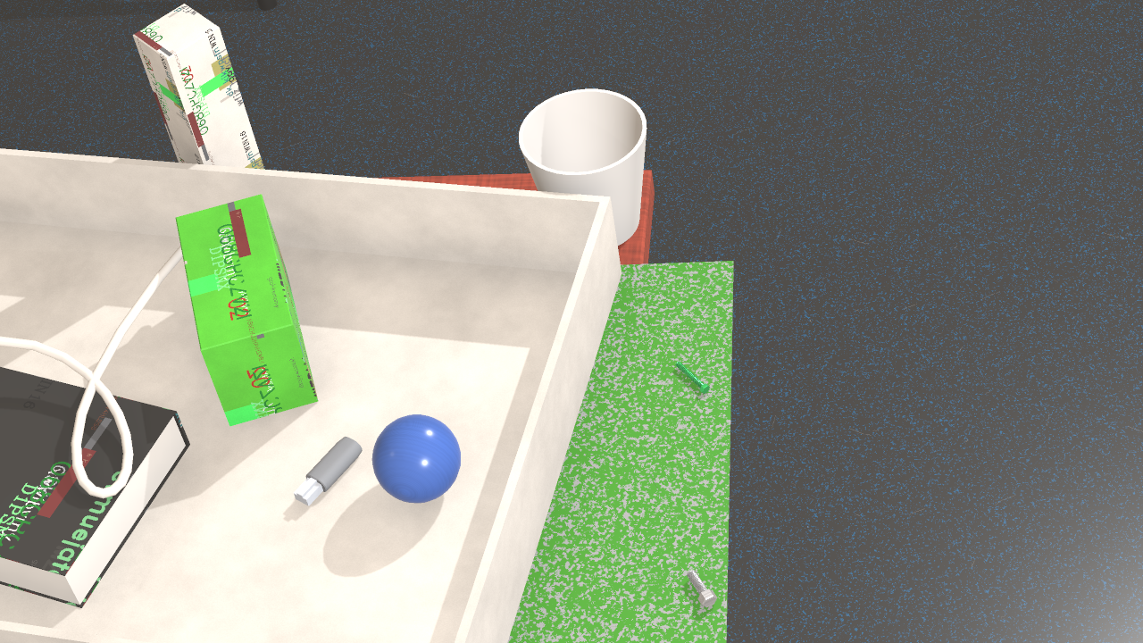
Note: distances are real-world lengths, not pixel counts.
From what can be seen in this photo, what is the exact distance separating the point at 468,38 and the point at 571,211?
146.3 centimetres

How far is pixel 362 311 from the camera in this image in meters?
1.393

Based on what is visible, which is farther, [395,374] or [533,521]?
[395,374]

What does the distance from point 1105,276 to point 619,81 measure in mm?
718

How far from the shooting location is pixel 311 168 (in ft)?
8.589

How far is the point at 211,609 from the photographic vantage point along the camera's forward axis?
122.9cm

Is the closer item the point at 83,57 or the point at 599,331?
the point at 599,331

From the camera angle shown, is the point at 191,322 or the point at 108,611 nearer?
the point at 108,611

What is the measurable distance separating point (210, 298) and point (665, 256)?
1.173 meters

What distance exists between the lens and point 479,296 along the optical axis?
138.9cm

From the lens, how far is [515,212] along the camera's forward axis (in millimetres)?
1362

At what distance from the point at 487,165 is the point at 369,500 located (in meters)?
1.344

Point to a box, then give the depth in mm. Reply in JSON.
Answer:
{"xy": [245, 311], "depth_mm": 1295}

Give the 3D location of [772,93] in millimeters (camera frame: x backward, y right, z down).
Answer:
(-2607, 268, -303)

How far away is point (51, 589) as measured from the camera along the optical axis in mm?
1243

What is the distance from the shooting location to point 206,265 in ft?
4.363

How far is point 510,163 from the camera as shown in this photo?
257.5cm

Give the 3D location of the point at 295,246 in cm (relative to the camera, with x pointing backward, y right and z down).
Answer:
(-144.6, -20.4, -5.5)
